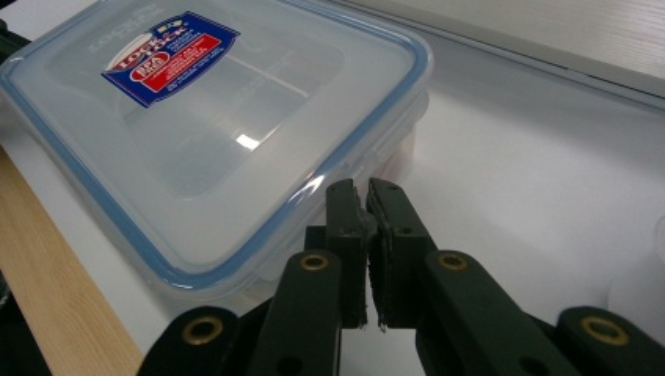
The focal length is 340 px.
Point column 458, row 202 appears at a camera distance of 0.167 m.
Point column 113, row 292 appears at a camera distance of 0.175 m.
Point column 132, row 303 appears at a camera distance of 0.170 m.
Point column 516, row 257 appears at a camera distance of 0.148 m.
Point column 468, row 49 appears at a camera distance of 0.219 m.
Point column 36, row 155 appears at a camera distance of 0.241 m.
